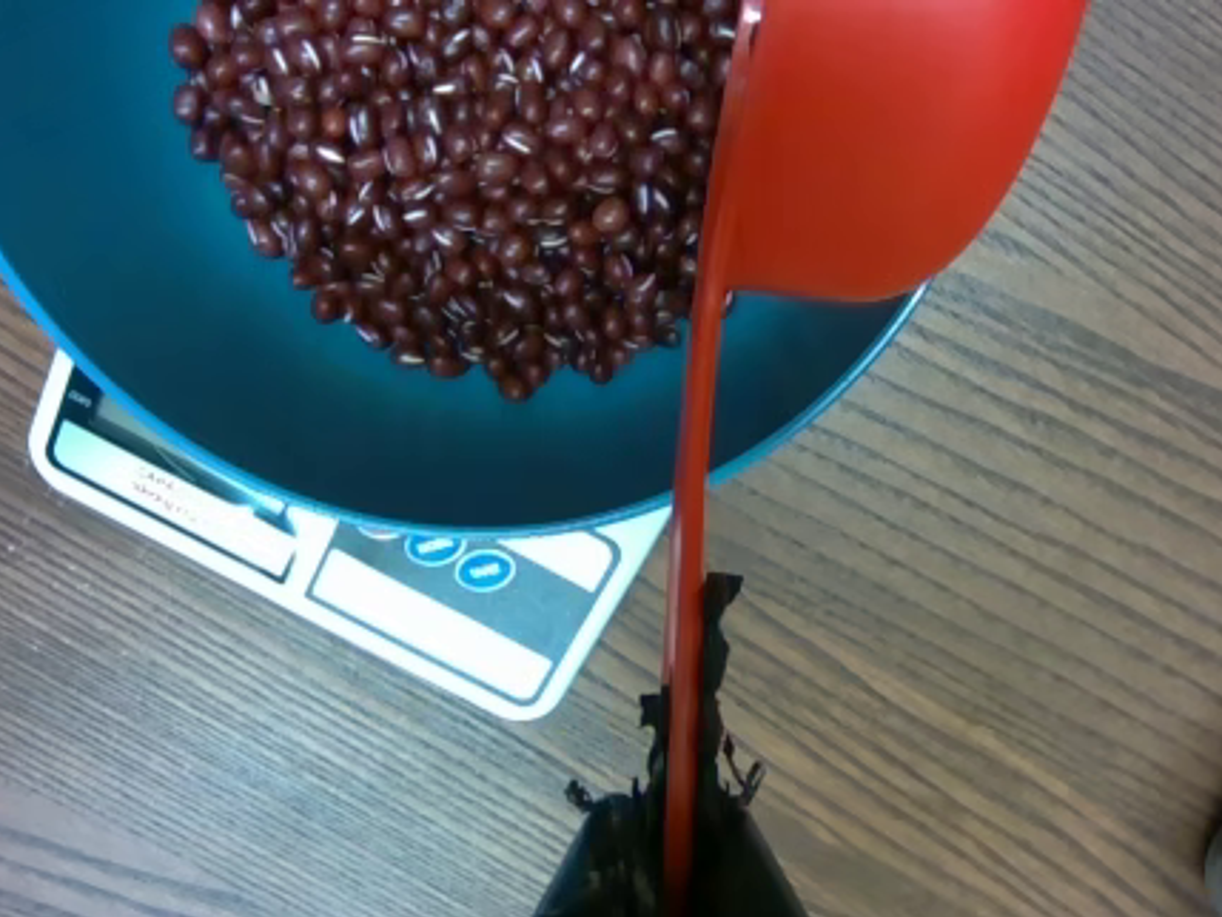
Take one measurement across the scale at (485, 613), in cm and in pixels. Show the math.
True size ≈ 15.1 cm
Opposite edges: (43, 473), (608, 620)
Size in the image = √((608 − 43)² + (620 − 473)²) = 584 px
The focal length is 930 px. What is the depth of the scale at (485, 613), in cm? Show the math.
Distance from the camera = focal length × true size / size in the image = 930 × 15.1 / 584 = 24.0 cm
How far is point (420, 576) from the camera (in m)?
0.24
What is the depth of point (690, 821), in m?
0.08
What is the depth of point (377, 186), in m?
0.18
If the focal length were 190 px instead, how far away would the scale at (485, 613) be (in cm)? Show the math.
Distance from the camera = focal length × true size / size in the image = 190 × 15.1 / 584 = 4.9 cm
